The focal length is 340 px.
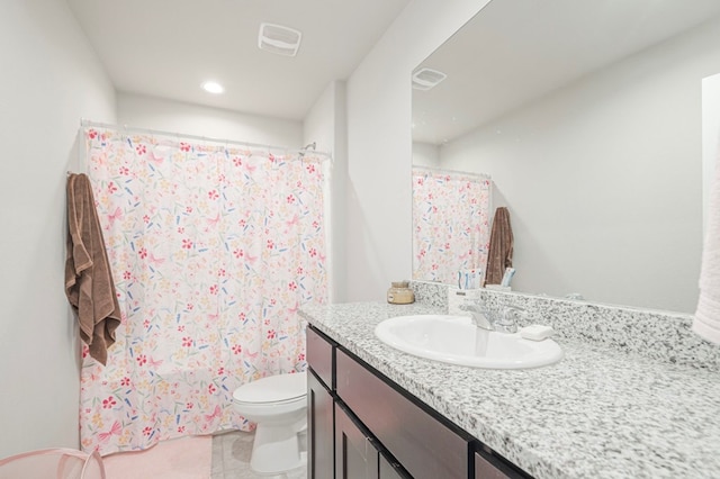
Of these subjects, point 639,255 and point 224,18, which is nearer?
point 639,255

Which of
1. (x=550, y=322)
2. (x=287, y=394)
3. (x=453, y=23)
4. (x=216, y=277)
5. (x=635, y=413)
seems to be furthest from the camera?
(x=216, y=277)

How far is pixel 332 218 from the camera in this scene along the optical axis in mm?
2539

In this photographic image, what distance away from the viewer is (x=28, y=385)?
1.32 meters

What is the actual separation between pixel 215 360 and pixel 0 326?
3.82 ft

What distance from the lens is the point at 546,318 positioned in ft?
3.32

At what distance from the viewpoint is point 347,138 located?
2502 millimetres

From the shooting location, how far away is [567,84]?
1.03 metres

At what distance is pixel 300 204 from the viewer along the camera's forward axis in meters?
2.42

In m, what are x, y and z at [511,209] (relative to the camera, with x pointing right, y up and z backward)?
(0.55, 0.11, -1.22)

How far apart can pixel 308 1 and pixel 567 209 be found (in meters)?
1.62

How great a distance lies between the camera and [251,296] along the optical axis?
2.26m

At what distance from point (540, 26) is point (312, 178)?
5.48 feet

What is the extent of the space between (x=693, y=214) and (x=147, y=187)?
2.43 m

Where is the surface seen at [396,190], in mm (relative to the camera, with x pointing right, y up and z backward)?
(204, 274, -1875)

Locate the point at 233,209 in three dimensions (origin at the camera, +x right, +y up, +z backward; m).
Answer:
(-0.84, 0.20, -2.24)

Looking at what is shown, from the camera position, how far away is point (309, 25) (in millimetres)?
1918

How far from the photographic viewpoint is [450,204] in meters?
1.50

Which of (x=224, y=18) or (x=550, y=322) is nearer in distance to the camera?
(x=550, y=322)

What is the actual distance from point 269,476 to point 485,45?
7.45ft

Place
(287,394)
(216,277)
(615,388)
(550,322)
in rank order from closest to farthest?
1. (615,388)
2. (550,322)
3. (287,394)
4. (216,277)

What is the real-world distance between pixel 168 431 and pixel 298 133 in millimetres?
2638

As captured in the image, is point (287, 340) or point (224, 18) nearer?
point (224, 18)
